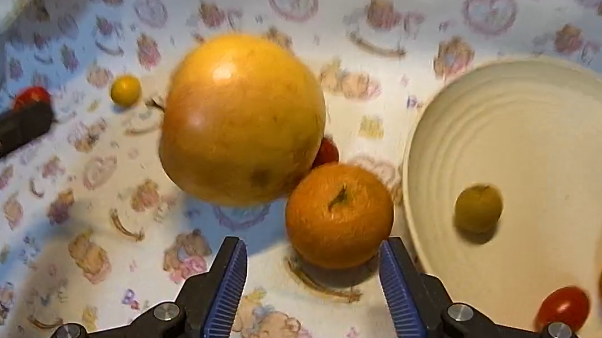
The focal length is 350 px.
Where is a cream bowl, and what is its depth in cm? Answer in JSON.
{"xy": [537, 113], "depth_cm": 18.7}
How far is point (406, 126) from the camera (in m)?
0.211
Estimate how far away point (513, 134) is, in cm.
18.4
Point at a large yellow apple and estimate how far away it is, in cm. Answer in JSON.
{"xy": [243, 119], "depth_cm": 13.2}
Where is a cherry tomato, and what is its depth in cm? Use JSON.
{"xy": [563, 307], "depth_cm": 10.9}
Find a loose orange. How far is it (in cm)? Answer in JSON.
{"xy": [339, 214], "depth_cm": 14.2}
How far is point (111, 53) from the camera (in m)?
0.304
